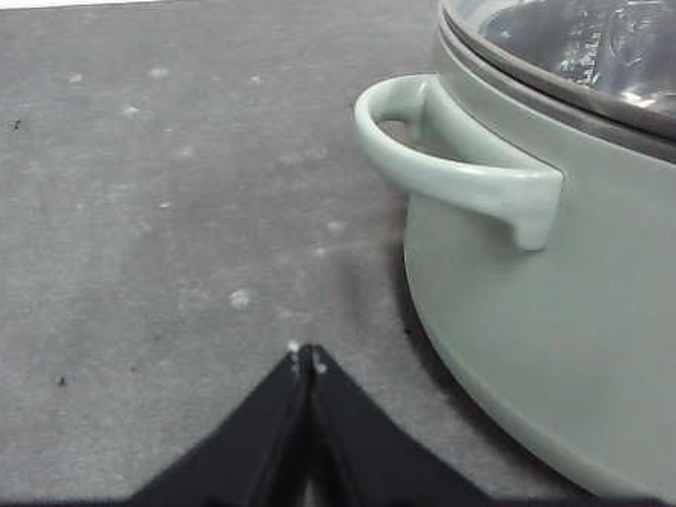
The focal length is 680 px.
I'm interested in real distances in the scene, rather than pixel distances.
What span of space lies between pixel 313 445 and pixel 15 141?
0.41 metres

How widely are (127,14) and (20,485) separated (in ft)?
1.74

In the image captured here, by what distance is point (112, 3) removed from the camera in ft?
2.24

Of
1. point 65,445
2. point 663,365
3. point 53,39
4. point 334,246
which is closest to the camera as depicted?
point 663,365

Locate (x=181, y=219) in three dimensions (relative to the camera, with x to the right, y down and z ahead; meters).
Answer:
(-0.086, -0.019, 0.373)

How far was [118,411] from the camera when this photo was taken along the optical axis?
0.875ft

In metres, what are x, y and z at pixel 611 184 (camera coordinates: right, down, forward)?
(0.066, -0.017, 0.170)

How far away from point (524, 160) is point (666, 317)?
0.05m

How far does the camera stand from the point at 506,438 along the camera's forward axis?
0.846 ft

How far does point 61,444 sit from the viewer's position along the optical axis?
0.833 ft

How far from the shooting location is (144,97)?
502 millimetres

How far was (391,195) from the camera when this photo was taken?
39.1cm

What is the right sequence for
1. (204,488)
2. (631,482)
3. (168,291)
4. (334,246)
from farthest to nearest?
(334,246) → (168,291) → (631,482) → (204,488)

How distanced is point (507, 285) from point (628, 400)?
45mm

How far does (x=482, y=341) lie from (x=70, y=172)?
290mm

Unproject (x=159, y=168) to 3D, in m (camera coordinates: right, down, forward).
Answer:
(-0.111, -0.053, 0.418)

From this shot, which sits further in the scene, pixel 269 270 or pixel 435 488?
pixel 269 270

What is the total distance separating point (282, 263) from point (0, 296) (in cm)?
13.5

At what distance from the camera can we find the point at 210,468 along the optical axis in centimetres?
8.6

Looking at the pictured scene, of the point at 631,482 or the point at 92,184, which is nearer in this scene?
the point at 631,482

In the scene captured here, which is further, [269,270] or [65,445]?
[269,270]

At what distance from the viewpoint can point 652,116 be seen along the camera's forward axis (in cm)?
15.9

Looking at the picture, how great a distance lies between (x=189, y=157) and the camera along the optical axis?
1.407 feet
